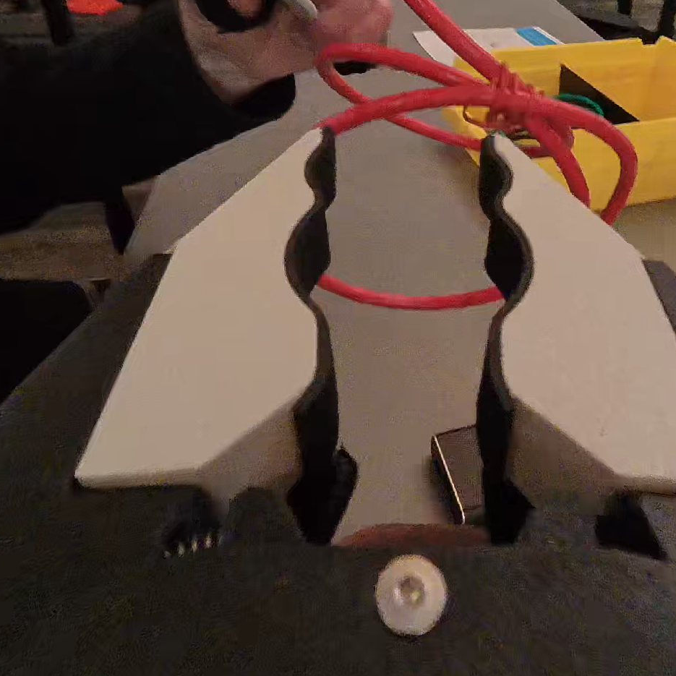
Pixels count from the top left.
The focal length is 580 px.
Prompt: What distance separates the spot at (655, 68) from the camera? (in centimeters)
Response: 63.3cm.

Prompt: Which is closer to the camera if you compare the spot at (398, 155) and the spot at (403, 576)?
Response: The spot at (403, 576).

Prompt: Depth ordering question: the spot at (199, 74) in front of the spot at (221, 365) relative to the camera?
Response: No.

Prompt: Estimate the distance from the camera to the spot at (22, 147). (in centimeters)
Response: 42.6cm.

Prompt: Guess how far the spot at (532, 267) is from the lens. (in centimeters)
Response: 8.9cm.

